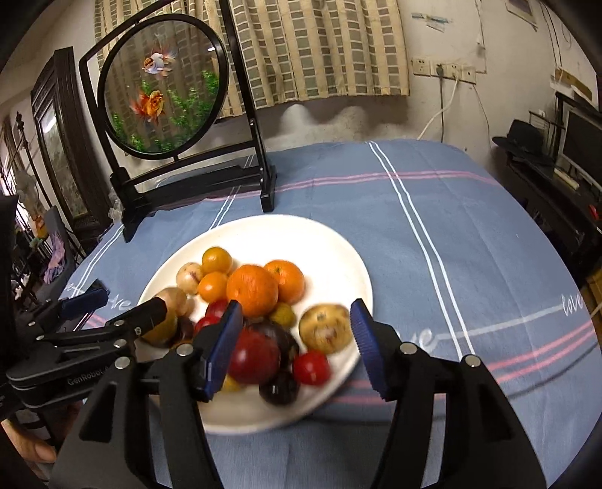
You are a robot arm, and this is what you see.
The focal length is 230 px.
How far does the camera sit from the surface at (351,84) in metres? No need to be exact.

It's 0.66 m away.

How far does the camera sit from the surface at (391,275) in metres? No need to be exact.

It's 0.22 m away.

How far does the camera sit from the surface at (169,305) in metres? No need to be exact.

It's 0.21 m away.

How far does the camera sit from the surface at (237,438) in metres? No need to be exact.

It's 0.13 m away.

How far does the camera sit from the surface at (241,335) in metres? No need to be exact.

It's 0.14 m away.

